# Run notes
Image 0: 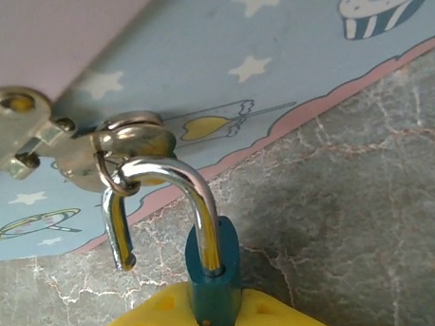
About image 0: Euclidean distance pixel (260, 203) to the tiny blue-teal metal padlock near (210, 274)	3 cm
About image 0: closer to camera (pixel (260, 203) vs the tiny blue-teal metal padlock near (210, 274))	the tiny blue-teal metal padlock near (210, 274)
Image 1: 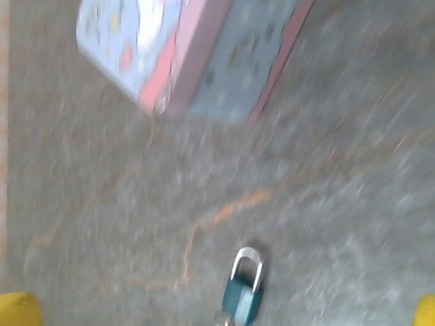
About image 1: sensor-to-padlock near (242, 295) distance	23 cm
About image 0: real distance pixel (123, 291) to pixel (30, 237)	4 cm
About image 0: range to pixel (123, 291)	13 cm
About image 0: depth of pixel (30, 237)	11 cm
